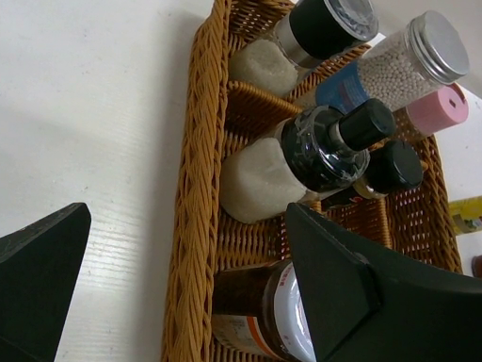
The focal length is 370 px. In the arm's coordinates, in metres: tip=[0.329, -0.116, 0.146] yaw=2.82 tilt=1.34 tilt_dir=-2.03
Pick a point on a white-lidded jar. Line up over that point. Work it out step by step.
White-lidded jar: at (421, 57)
Where the gripper would land: (95, 263)
Offset right in the image ≈ 0.185 m
Offset up in the image ≈ 0.142 m
Image right, in the arm's axes = (cos(yaw), sin(yaw)) = (cos(2.82), sin(2.82)) = (-0.949, 0.316)
Image up, in the arm's axes = (-sin(yaw), cos(yaw)) = (-0.316, -0.949)
Move = offset right × image right + offset up × image up = 0.185 × (-0.949, 0.316) + 0.142 × (-0.316, -0.949) = (-0.220, -0.076) m
Target = tip + move = (0.329, -0.116) + (-0.220, -0.076) = (0.109, -0.192) m
Length of the move = √((-0.220)² + (-0.076)²) = 0.233 m
Lined up before the move (within 0.02 m)? 0.233 ≥ 0.02, so no
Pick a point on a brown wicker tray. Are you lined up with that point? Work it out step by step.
Brown wicker tray: at (200, 243)
Where the gripper would land: (95, 263)
Offset right in the image ≈ 0.050 m
Offset up in the image ≈ 0.007 m
Image right, in the arm's axes = (cos(yaw), sin(yaw)) = (cos(2.82), sin(2.82)) = (-0.949, 0.316)
Image up, in the arm's axes = (-sin(yaw), cos(yaw)) = (-0.316, -0.949)
Move = offset right × image right + offset up × image up = 0.050 × (-0.949, 0.316) + 0.007 × (-0.316, -0.949) = (-0.050, 0.009) m
Target = tip + move = (0.329, -0.116) + (-0.050, 0.009) = (0.279, -0.107) m
Length of the move = √((-0.050)² + 0.009²) = 0.051 m
Lined up (within 0.02 m)? 0.051 ≥ 0.02, so no
